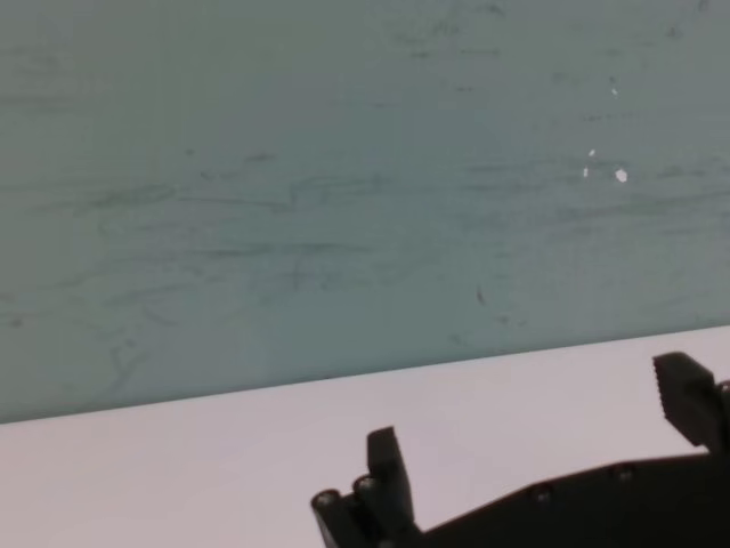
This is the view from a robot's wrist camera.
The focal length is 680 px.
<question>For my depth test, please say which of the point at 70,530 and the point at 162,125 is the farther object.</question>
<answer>The point at 162,125.</answer>
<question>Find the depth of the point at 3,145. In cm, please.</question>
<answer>43.1 cm.</answer>
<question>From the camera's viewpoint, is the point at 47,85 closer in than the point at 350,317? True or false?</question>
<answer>True.</answer>
